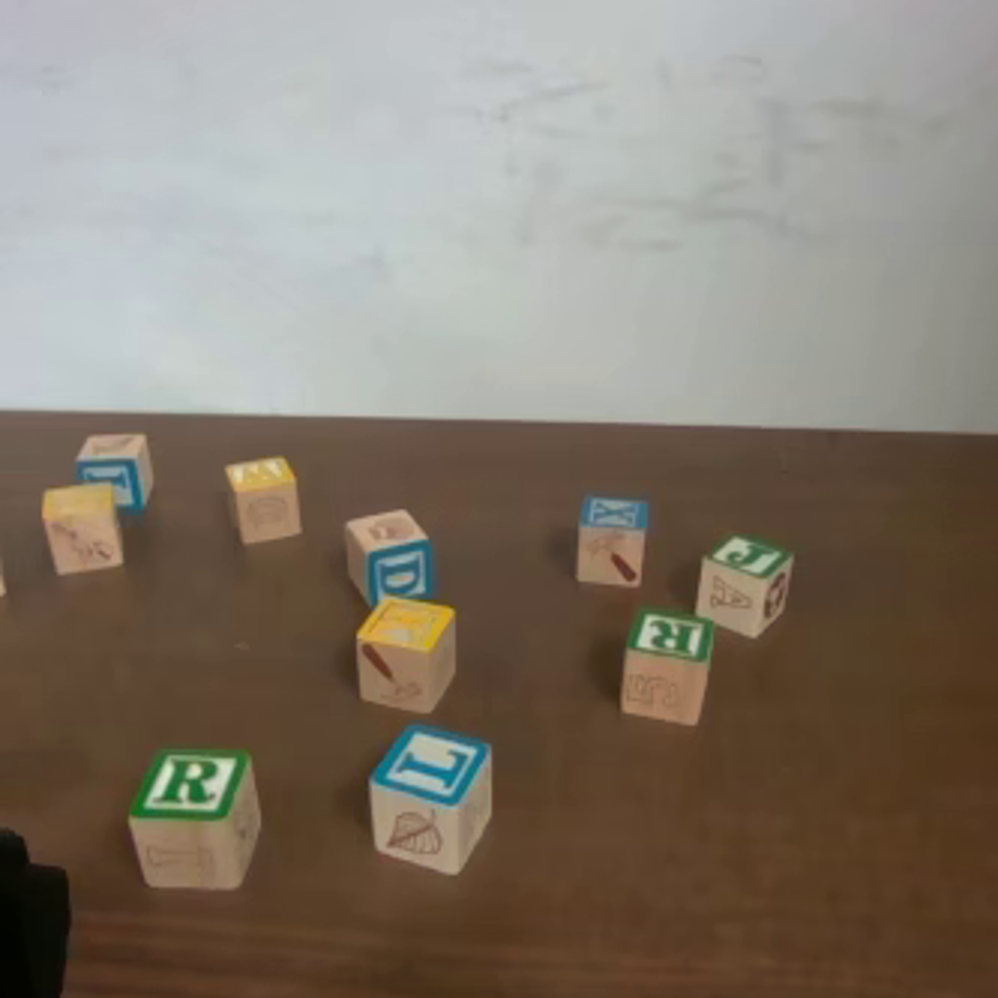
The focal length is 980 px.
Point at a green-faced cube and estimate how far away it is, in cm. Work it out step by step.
Location: (199, 810)
Opposite edges: (194, 750), (194, 885)
Apparent size = 885 - 750 = 135 px
Physical size: about 4.2 cm
Distance = focal length * physical size / apparent size = 980 * 4.2 / 135 = 30.5 cm
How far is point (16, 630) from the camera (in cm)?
43.1
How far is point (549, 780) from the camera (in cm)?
35.7
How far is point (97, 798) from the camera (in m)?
0.34
